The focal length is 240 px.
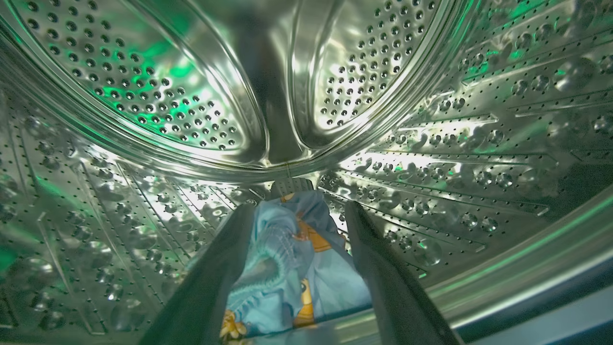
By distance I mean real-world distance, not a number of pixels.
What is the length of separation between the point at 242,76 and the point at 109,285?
0.878ft

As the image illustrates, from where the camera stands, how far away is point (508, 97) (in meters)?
0.23

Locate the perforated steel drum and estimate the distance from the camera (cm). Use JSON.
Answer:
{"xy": [182, 95], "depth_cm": 32.4}

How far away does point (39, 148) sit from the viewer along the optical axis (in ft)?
0.79

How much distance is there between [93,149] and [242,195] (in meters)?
0.20

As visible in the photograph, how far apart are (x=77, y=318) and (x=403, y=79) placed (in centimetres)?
43.6

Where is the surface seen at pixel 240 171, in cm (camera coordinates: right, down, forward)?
(-10.9, 1.0, 39.4)

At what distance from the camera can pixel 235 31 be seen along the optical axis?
269 millimetres

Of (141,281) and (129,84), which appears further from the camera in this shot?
(129,84)

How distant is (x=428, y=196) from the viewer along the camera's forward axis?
0.28m

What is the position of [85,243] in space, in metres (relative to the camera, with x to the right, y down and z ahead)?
(-0.216, 0.077, 0.225)

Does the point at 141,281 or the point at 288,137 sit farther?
the point at 288,137

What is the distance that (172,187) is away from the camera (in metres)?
0.33

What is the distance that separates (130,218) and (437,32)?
0.43 meters

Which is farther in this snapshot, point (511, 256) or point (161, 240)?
point (161, 240)

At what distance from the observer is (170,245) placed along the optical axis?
27.3cm

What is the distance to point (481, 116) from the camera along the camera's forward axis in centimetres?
25.3

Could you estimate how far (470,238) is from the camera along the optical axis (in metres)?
0.23
